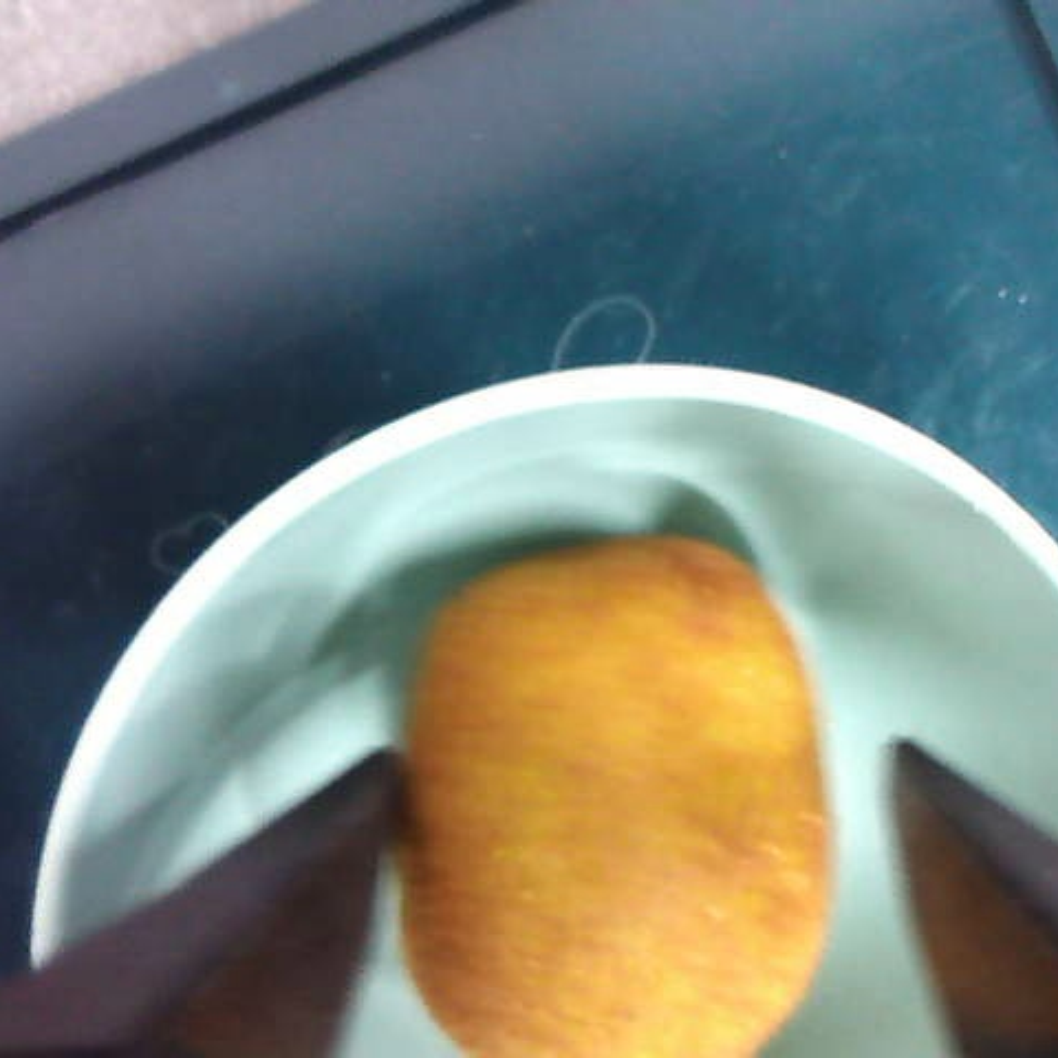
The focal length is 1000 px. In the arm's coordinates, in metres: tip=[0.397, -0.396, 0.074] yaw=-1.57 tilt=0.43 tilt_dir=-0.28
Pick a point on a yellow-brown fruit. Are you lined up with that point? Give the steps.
Yellow-brown fruit: pixel (618, 796)
Where the gripper would land: (653, 770)
Offset right in the image ≈ -0.005 m
Offset up in the image ≈ -0.002 m
Image right, in the arm's axes = (cos(yaw), sin(yaw)) = (cos(-1.57), sin(-1.57)) = (0.001, -1.000)
Image up, in the arm's axes = (-sin(yaw), cos(yaw)) = (1.000, 0.001)
Move = offset right × image right + offset up × image up = -0.005 × (0.001, -1.000) + (-0.002) × (1.000, 0.001) = (-0.002, 0.005) m
New position = tip + move = (0.397, -0.396) + (-0.002, 0.005) = (0.395, -0.391) m
Length of the move = √((-0.002)² + 0.005²) = 0.005 m
Lined up (within 0.02 m)? 0.005 < 0.02, so yes
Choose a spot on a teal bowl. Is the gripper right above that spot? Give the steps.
Teal bowl: pixel (1026, 662)
Where the gripper would land: (653, 770)
Offset right in the image ≈ 0.047 m
Offset up in the image ≈ 0.013 m
Image right, in the arm's axes = (cos(yaw), sin(yaw)) = (cos(-1.57), sin(-1.57)) = (0.001, -1.000)
Image up, in the arm's axes = (-sin(yaw), cos(yaw)) = (1.000, 0.001)
Move = offset right × image right + offset up × image up = 0.047 × (0.001, -1.000) + 0.013 × (1.000, 0.001) = (0.013, -0.047) m
New position = tip + move = (0.397, -0.396) + (0.013, -0.047) = (0.410, -0.443) m
Length of the move = √(0.013² + (-0.047)²) = 0.049 m
Lined up (within 0.02 m)? 0.049 ≥ 0.02, so no
